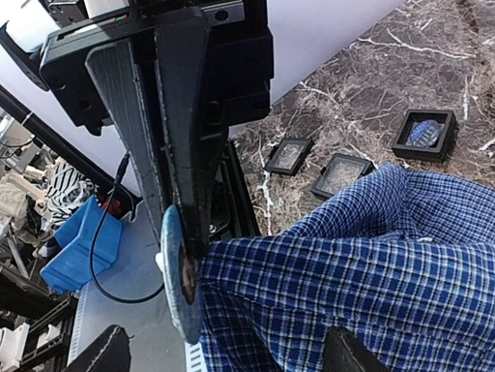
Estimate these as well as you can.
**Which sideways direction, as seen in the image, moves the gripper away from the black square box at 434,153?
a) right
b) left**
b

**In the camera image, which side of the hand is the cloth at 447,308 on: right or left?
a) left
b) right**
b

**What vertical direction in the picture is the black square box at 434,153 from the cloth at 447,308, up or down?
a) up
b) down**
a

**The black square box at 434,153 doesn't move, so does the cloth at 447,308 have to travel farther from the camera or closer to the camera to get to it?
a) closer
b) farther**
b

